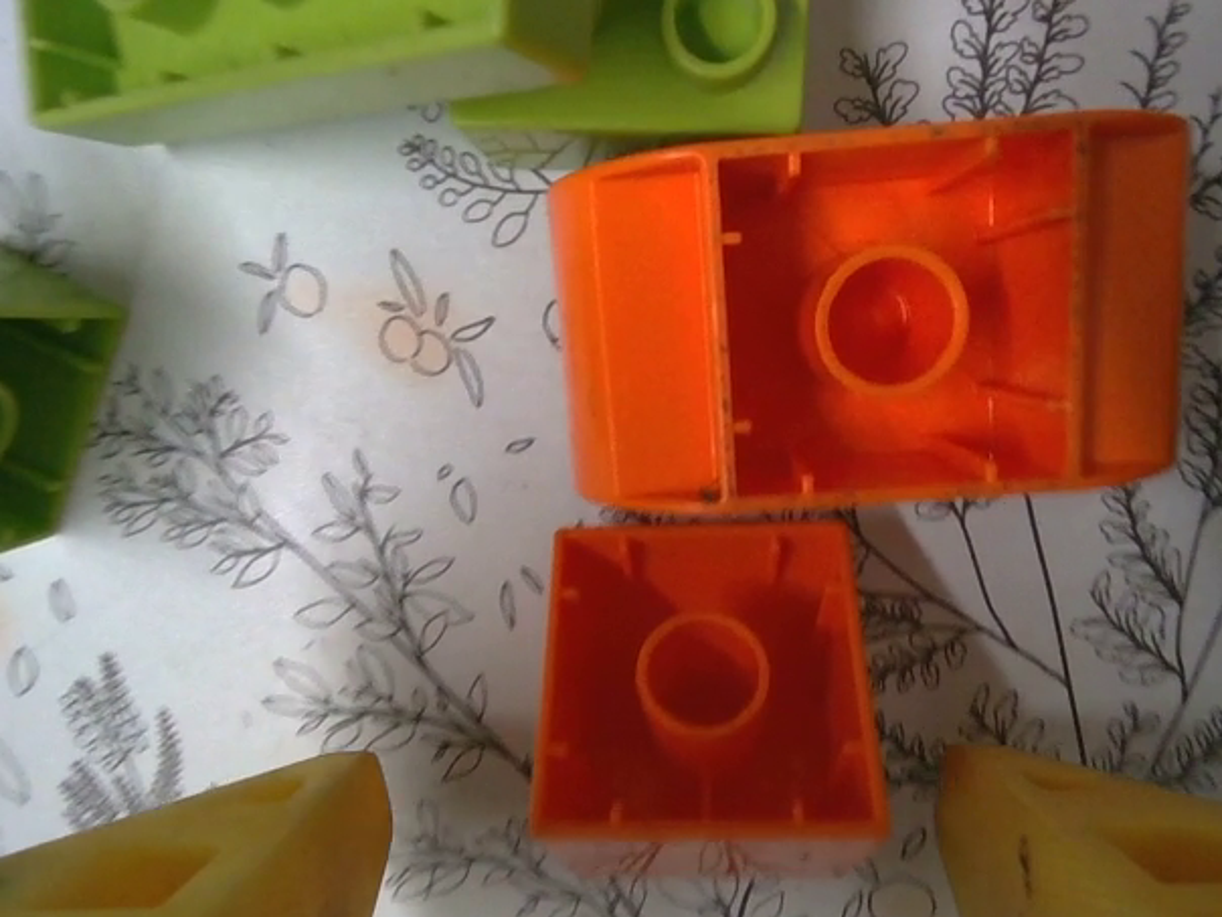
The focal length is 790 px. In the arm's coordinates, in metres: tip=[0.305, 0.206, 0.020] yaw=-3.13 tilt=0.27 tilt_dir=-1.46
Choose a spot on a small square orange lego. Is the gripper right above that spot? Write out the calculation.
Small square orange lego: pixel (709, 689)
Spot straight below the gripper: (663, 786)
Error right in the picture ~ 0.005 m
Error up in the picture ~ 0.016 m
Picture right, in the arm's axes = (cos(yaw), sin(yaw)) = (cos(-3.13), sin(-3.13)) = (-1.000, -0.012)
Picture up, in the arm's axes = (-sin(yaw), cos(yaw)) = (0.012, -1.000)
Move = error right * picture right + error up * picture up = 0.005 * (-1.000, -0.012) + 0.016 * (0.012, -1.000) = (-0.005, -0.016) m
Target = tip + move = (0.305, 0.206) + (-0.005, -0.016) = (0.300, 0.190) m
Distance to move = sqrt((-0.005)**2 + (-0.016)**2) = 0.017 m
Lined up (within 0.02 m)? 0.017 < 0.02, so yes
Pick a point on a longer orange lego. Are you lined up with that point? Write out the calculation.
Longer orange lego: pixel (870, 304)
Spot straight below the gripper: (663, 786)
Error right in the picture ~ 0.021 m
Error up in the picture ~ 0.055 m
Picture right, in the arm's axes = (cos(yaw), sin(yaw)) = (cos(-3.13), sin(-3.13)) = (-1.000, -0.012)
Picture up, in the arm's axes = (-sin(yaw), cos(yaw)) = (0.012, -1.000)
Move = error right * picture right + error up * picture up = 0.021 * (-1.000, -0.012) + 0.055 * (0.012, -1.000) = (-0.020, -0.055) m
Target = tip + move = (0.305, 0.206) + (-0.020, -0.055) = (0.285, 0.151) m
Distance to move = sqrt((-0.020)**2 + (-0.055)**2) = 0.059 m
Lined up (within 0.02 m)? 0.059 >= 0.02, so no
